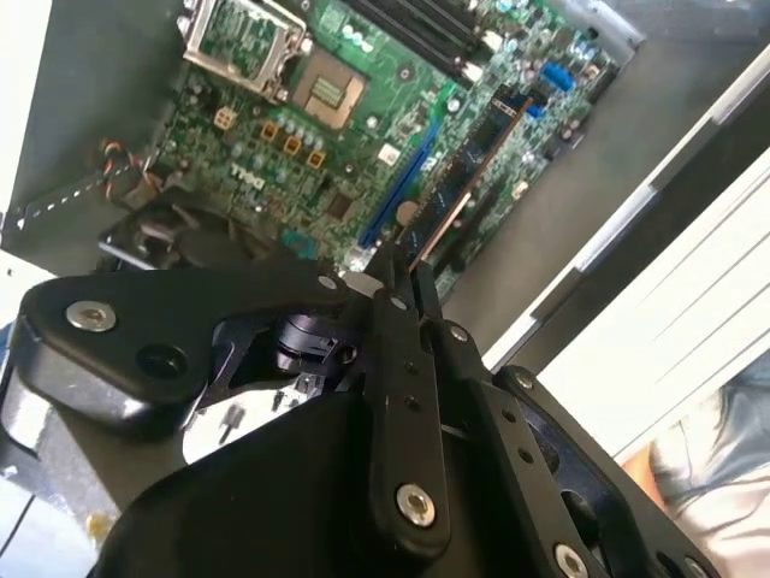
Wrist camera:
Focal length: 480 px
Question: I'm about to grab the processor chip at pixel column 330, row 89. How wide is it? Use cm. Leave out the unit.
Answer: 4.0

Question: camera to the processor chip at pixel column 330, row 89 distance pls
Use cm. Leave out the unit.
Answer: 32.5

